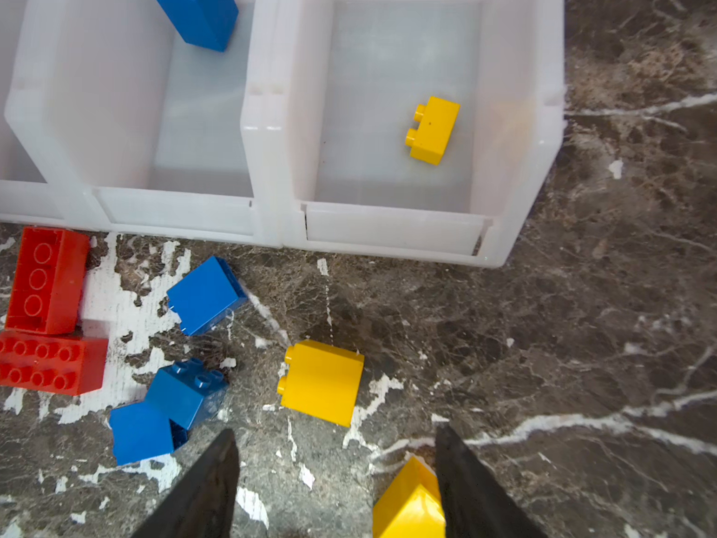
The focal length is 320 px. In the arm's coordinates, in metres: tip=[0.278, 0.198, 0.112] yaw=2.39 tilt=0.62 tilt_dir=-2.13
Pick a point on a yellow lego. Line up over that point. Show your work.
Yellow lego: pixel (319, 384)
Spot straight below the gripper: (350, 390)
Offset right in the picture ≈ -0.016 m
Offset up in the picture ≈ 0.003 m
Picture right, in the arm's axes = (cos(yaw), sin(yaw)) = (cos(2.39), sin(2.39)) = (-0.731, 0.683)
Picture up, in the arm's axes = (-sin(yaw), cos(yaw)) = (-0.683, -0.731)
Move = offset right · picture right + offset up · picture up = -0.016 · (-0.731, 0.683) + 0.003 · (-0.683, -0.731) = (0.010, -0.013) m
New position = tip + move = (0.278, 0.198) + (0.010, -0.013) = (0.288, 0.185) m
Length of the move = √(0.010² + (-0.013)²) = 0.016 m
Lined up already (within 0.02 m)? 0.016 < 0.02, so yes
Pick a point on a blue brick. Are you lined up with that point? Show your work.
Blue brick: pixel (149, 436)
Spot straight below the gripper: (350, 390)
Offset right in the picture ≈ -0.124 m
Offset up in the picture ≈ -0.031 m
Picture right, in the arm's axes = (cos(yaw), sin(yaw)) = (cos(2.39), sin(2.39)) = (-0.731, 0.683)
Picture up, in the arm's axes = (-sin(yaw), cos(yaw)) = (-0.683, -0.731)
Move = offset right · picture right + offset up · picture up = -0.124 · (-0.731, 0.683) + (-0.031) · (-0.683, -0.731) = (0.112, -0.062) m
New position = tip + move = (0.278, 0.198) + (0.112, -0.062) = (0.390, 0.136) m
Length of the move = √(0.112² + (-0.062)²) = 0.128 m
Lined up (within 0.02 m)? 0.128 ≥ 0.02, so no
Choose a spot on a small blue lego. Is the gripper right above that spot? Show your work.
Small blue lego: pixel (205, 296)
Spot straight below the gripper: (350, 390)
Offset right in the picture ≈ -0.091 m
Offset up in the picture ≈ 0.048 m
Picture right, in the arm's axes = (cos(yaw), sin(yaw)) = (cos(2.39), sin(2.39)) = (-0.731, 0.683)
Picture up, in the arm's axes = (-sin(yaw), cos(yaw)) = (-0.683, -0.731)
Move = offset right · picture right + offset up · picture up = -0.091 · (-0.731, 0.683) + 0.048 · (-0.683, -0.731) = (0.034, -0.097) m
New position = tip + move = (0.278, 0.198) + (0.034, -0.097) = (0.312, 0.101) m
Length of the move = √(0.034² + (-0.097)²) = 0.103 m
Lined up (within 0.02 m)? 0.103 ≥ 0.02, so no
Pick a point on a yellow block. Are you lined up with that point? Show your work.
Yellow block: pixel (409, 517)
Spot straight below the gripper: (350, 390)
Offset right in the picture ≈ 0.029 m
Offset up in the picture ≈ -0.055 m
Picture right, in the arm's axes = (cos(yaw), sin(yaw)) = (cos(2.39), sin(2.39)) = (-0.731, 0.683)
Picture up, in the arm's axes = (-sin(yaw), cos(yaw)) = (-0.683, -0.731)
Move = offset right · picture right + offset up · picture up = 0.029 · (-0.731, 0.683) + (-0.055) · (-0.683, -0.731) = (0.016, 0.060) m
New position = tip + move = (0.278, 0.198) + (0.016, 0.060) = (0.294, 0.258) m
Length of the move = √(0.016² + 0.060²) = 0.062 m
Lined up (within 0.02 m)? 0.062 ≥ 0.02, so no
